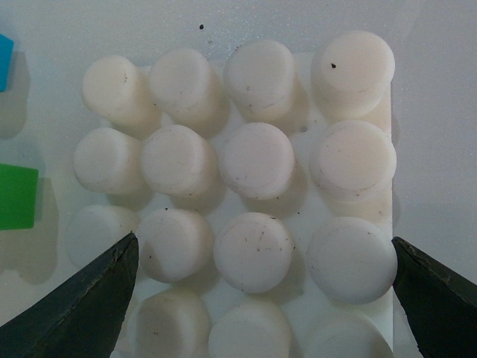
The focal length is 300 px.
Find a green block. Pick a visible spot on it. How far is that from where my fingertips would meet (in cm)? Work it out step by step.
Where the fingertips would meet: at (262, 249), depth ≈ 10.0 cm
Green block: at (19, 180), depth ≈ 14.5 cm
Forward = object depth - fingertip depth = 14.5 - 10.0 = 4.5 cm
Right of the fingertips ≈ -11.6 cm
Down from the fingertips ≈ -2.3 cm
Distance = sqrt(forward^2 + right^2 + down^2) = sqrt(4.5^2 + (-11.6)^2 + (-2.3)^2) = 12.7 cm
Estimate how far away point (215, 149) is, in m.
0.121
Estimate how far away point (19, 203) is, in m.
0.144
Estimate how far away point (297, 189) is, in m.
0.113
